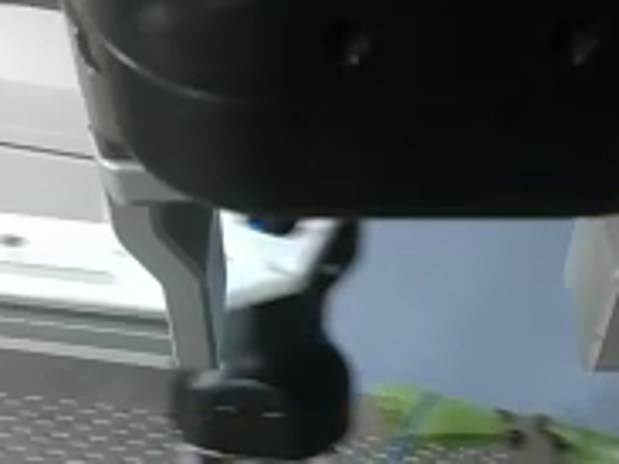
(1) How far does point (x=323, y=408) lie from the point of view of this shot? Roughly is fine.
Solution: It's about 15 inches away.
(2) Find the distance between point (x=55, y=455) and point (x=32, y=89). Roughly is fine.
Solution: Roughly 25 inches.
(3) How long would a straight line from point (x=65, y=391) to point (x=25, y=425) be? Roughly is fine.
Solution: Close to 2 inches.
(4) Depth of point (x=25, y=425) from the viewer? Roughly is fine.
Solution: 22 inches or so.
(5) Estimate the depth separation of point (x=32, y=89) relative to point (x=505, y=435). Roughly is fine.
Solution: by 17 inches
